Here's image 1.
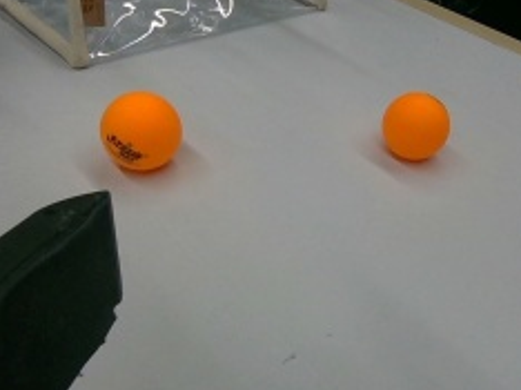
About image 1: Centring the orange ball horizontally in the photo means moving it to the right.
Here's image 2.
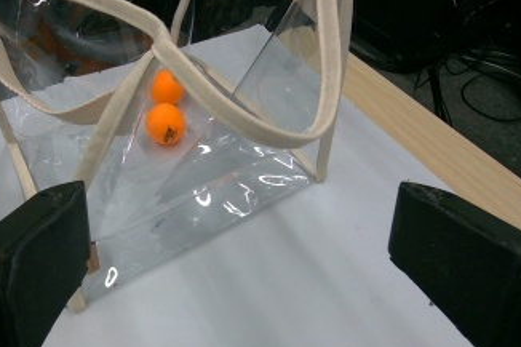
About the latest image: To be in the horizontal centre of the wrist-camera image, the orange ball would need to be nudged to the right.
